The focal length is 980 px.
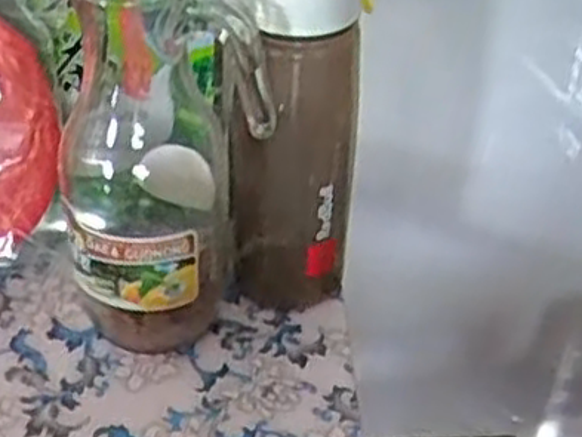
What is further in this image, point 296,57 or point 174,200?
point 174,200

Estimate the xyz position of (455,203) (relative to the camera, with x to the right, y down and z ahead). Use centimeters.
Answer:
(12.3, -1.1, 73.9)

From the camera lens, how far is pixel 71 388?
0.556 m

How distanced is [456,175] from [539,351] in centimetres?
20.1

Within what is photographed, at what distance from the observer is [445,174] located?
2.339ft

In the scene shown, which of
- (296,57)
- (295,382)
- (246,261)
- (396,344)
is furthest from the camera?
(396,344)

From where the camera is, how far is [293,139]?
597mm

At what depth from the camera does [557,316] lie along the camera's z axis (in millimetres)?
803

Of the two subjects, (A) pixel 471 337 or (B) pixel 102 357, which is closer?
(B) pixel 102 357

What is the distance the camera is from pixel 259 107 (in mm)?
500

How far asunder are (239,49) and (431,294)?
35.3cm

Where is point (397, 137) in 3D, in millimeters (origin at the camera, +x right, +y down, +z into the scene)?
(72, -55, 664)

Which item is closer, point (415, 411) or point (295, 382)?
point (295, 382)

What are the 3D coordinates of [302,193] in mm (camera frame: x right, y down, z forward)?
(8, -16, 632)

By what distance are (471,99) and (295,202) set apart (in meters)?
0.155

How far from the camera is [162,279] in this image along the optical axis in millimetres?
528

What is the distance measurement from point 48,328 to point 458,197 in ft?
1.052

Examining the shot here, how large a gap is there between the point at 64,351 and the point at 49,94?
0.156 meters

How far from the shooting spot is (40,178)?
608 mm

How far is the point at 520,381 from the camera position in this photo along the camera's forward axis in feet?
2.798

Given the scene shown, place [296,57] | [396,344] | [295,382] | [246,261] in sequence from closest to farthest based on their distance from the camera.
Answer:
[296,57]
[295,382]
[246,261]
[396,344]

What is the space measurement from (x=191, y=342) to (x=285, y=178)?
0.122 metres

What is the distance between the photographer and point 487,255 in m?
0.759
